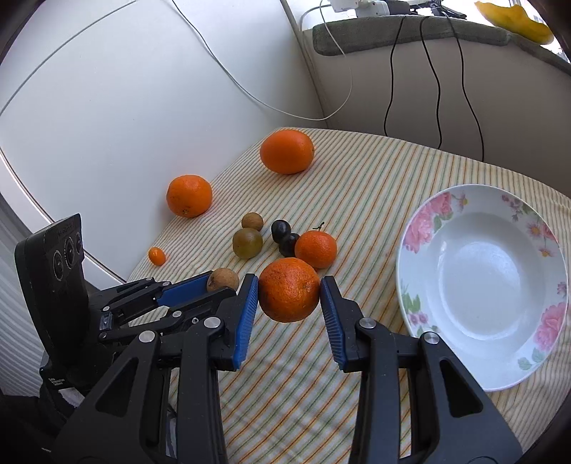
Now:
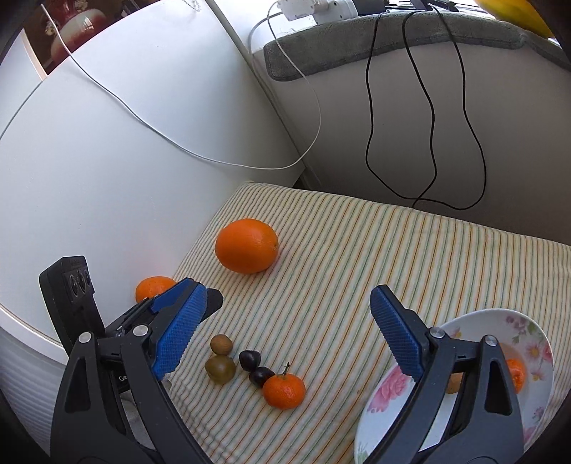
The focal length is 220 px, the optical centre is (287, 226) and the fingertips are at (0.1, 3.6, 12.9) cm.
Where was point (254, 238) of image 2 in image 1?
[297, 142]
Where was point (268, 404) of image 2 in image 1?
[304, 257]
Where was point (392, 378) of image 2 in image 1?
[419, 221]
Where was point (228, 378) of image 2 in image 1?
[256, 251]
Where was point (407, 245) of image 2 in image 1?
[417, 159]
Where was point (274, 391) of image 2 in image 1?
[309, 241]
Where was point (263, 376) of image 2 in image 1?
[295, 238]
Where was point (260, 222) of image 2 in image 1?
[303, 134]
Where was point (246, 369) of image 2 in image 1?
[276, 239]
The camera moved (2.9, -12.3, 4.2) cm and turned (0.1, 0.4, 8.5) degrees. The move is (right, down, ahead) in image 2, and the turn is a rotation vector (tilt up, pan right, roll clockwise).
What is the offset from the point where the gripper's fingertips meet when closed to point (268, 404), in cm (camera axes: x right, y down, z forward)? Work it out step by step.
Match in image 1: (304, 257)
Lens distortion: too large to triangulate
Depth by eye ≈ 13.9 cm
Right of the camera ≈ -1.6 cm
Down from the camera ≈ 15.0 cm
From the fingertips = (right, down, depth) − fingertips = (-1.6, 15.0, 13.9) − (0.1, 3.6, 12.9) = (-1.7, 11.4, 1.0) cm
Would closing now pinch that exact spot? no
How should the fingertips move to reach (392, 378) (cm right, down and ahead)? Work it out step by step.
Match in image 1: (419, 221)
Lens distortion: too large to triangulate
Depth by eye ≈ 10.9 cm
Right of the camera ≈ 7.1 cm
Down from the camera ≈ 10.3 cm
From the fingertips = (right, down, depth) − fingertips = (7.1, 10.3, 10.9) − (0.1, 3.6, 12.9) = (7.0, 6.7, -2.0) cm
Would closing now pinch that exact spot? no
